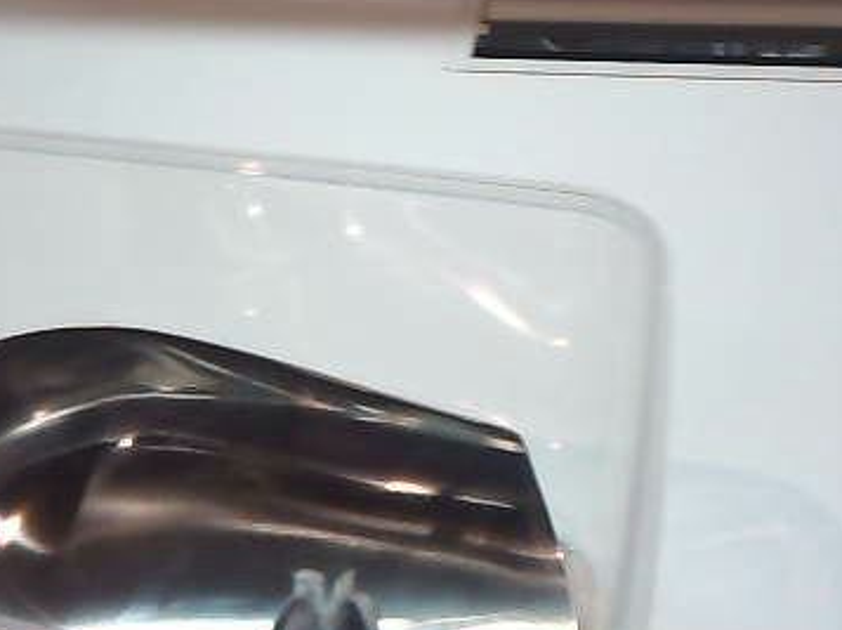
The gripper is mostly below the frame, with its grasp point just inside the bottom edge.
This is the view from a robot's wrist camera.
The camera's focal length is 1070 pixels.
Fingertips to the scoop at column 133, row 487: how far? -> Roughly 17.3cm.
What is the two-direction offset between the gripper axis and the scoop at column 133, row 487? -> Left by 6.1cm; down by 10.9cm.
